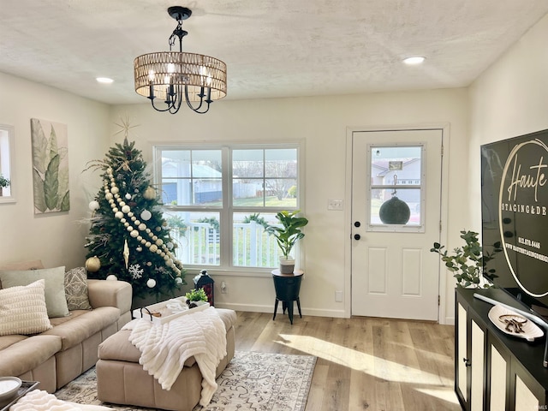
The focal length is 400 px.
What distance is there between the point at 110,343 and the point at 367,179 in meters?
2.91

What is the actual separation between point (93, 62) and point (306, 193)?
95.2 inches

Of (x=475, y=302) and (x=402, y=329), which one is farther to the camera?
(x=402, y=329)

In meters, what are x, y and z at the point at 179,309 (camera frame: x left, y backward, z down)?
(0.73, -3.10, 0.80)

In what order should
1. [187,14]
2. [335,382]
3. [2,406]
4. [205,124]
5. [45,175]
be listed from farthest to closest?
[205,124] > [45,175] > [335,382] > [187,14] > [2,406]

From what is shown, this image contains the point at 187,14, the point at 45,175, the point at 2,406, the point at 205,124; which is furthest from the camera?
the point at 205,124

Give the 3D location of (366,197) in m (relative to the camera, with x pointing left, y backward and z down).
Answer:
(-1.00, -4.34, -0.09)

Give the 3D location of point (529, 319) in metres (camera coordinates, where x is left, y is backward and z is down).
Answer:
(-1.25, -1.97, 0.56)

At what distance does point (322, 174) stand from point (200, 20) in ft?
7.87

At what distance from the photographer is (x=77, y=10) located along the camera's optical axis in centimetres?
221

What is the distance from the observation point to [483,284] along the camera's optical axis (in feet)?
10.9

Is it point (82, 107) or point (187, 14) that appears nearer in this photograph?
point (187, 14)

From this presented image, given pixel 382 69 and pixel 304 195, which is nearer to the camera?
pixel 382 69

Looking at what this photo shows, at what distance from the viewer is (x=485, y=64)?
10.6 feet

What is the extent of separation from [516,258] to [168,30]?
7.85 ft

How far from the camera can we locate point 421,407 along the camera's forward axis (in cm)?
267

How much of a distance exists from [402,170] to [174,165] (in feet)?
8.68

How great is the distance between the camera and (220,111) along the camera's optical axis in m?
4.63

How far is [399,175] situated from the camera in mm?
4250

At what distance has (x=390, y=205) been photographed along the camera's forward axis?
4277 millimetres

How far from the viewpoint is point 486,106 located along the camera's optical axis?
3.44 metres

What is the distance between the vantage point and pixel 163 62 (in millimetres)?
2156

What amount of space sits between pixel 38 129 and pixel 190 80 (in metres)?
2.33
